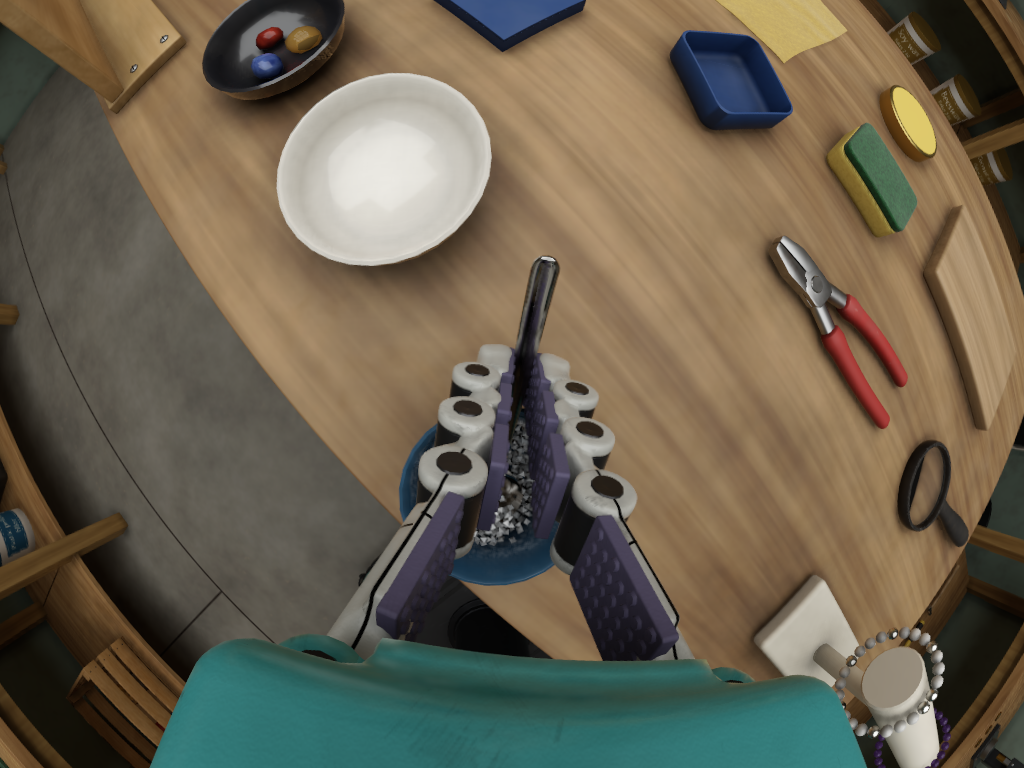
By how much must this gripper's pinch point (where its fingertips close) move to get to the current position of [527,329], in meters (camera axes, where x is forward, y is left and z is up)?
(0.002, -0.003, 0.024)

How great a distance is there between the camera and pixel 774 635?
0.793ft

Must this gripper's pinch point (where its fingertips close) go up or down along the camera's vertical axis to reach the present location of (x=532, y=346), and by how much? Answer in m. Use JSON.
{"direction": "up", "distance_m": 0.018}

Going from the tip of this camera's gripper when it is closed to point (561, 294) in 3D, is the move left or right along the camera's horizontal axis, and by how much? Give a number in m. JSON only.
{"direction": "right", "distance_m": 0.024}

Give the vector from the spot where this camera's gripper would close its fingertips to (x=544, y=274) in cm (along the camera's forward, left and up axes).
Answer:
(-0.9, -0.8, 4.1)

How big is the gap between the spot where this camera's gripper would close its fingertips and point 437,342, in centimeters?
9.4

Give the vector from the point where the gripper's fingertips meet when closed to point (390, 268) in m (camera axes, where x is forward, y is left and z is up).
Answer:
(0.075, 0.068, 0.067)

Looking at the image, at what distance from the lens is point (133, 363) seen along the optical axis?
39.87 inches

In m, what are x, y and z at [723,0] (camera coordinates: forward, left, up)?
(0.233, -0.175, 0.317)

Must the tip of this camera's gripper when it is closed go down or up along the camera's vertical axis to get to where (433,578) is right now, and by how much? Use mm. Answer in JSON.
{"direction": "down", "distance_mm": 30}

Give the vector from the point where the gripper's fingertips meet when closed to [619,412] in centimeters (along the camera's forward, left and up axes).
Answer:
(9.0, -5.7, -1.1)

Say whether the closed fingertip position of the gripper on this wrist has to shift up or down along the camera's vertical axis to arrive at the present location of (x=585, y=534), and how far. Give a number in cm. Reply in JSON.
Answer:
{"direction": "down", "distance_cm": 2.8}

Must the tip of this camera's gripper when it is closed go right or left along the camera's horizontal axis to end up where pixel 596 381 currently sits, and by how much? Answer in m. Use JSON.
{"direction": "right", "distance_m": 0.044}

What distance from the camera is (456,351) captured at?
23.0 cm

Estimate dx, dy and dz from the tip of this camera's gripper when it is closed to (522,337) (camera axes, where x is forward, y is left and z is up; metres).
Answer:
(0.004, -0.001, 0.021)

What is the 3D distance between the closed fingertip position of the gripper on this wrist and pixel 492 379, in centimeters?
2.1

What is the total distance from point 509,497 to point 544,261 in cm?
11.7

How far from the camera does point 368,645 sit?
5.7 centimetres
